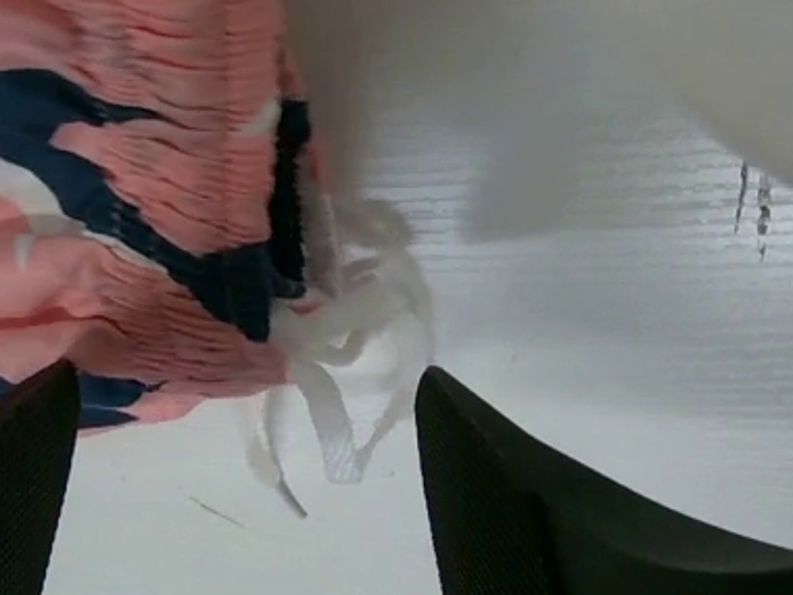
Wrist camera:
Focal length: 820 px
Q: In standard pixel coordinates, does the white drawstring at (332, 408) have a larger x-coordinate than the gathered waistband at (176, 138)?
A: Yes
Q: In a horizontally flipped copy of this photo, is the gathered waistband at (176, 138) to the right or left of the white drawstring at (332, 408)?
A: Right
